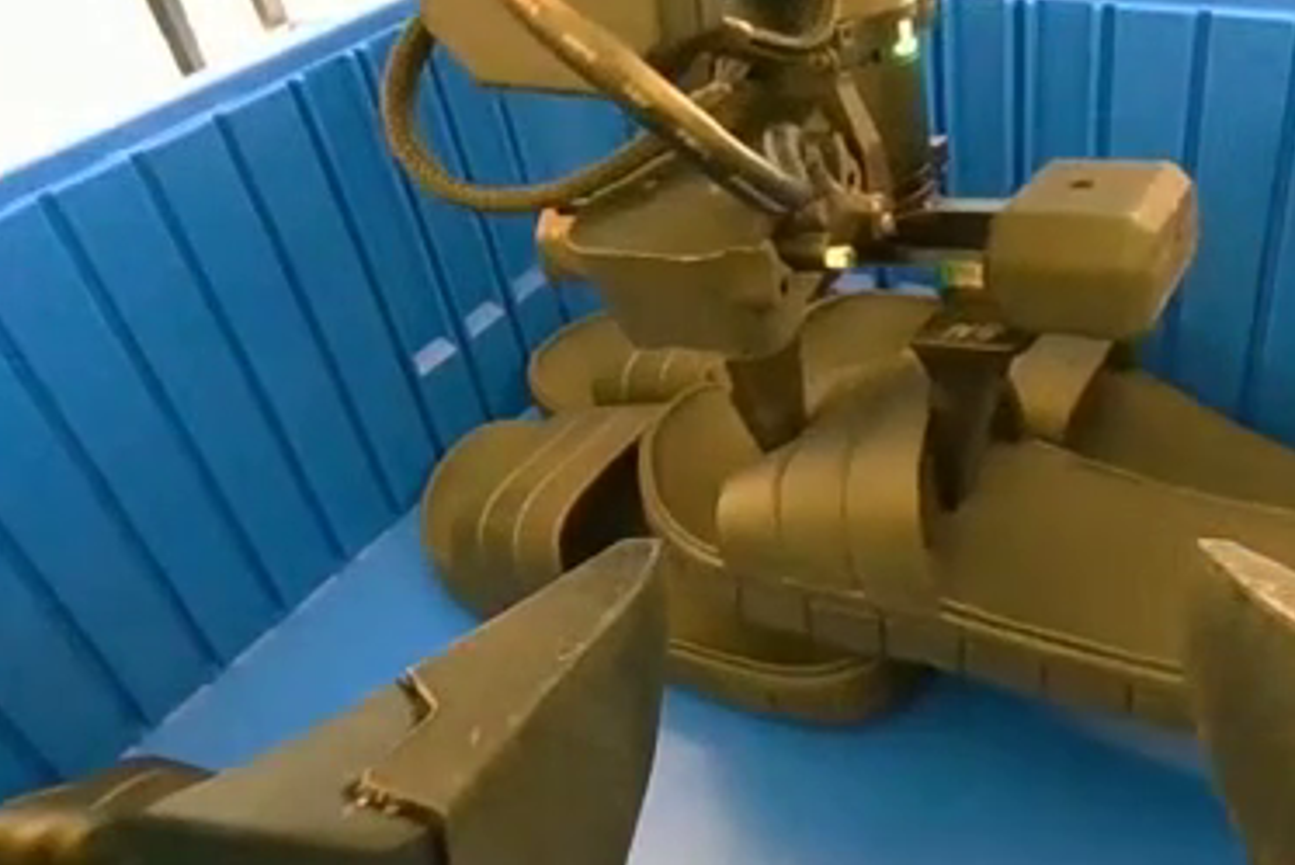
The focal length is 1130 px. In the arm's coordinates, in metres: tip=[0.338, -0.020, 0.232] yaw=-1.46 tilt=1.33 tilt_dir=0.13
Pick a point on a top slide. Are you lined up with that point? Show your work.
Top slide: pixel (845, 512)
Where the gripper would land if lowered straight down: below the image
Gap right in the image ≈ -0.012 m
Gap up in the image ≈ 0.147 m
Image right, in the arm's axes = (cos(yaw), sin(yaw)) = (cos(-1.46), sin(-1.46)) = (0.111, -0.994)
Image up, in the arm's axes = (-sin(yaw), cos(yaw)) = (0.994, 0.111)
Move = gap right × image right + gap up × image up = -0.012 × (0.111, -0.994) + 0.147 × (0.994, 0.111) = (0.145, 0.028) m
New position = tip + move = (0.338, -0.020) + (0.145, 0.028) = (0.483, 0.008) m
Distance to move = √(0.145² + 0.028²) = 0.148 m
Lined up (within 0.02 m)? 0.148 ≥ 0.02, so no
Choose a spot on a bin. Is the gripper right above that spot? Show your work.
Bin: pixel (914, 779)
Where the gripper would land if lowered straight down: below the image
Gap right in the image ≈ 0.002 m
Gap up in the image ≈ 0.146 m
Image right, in the arm's axes = (cos(yaw), sin(yaw)) = (cos(-1.46), sin(-1.46)) = (0.111, -0.994)
Image up, in the arm's axes = (-sin(yaw), cos(yaw)) = (0.994, 0.111)
Move = gap right × image right + gap up × image up = 0.002 × (0.111, -0.994) + 0.146 × (0.994, 0.111) = (0.145, 0.014) m
New position = tip + move = (0.338, -0.020) + (0.145, 0.014) = (0.483, -0.006) m
Distance to move = √(0.145² + 0.014²) = 0.146 m
Lined up (within 0.02 m)? 0.146 ≥ 0.02, so no
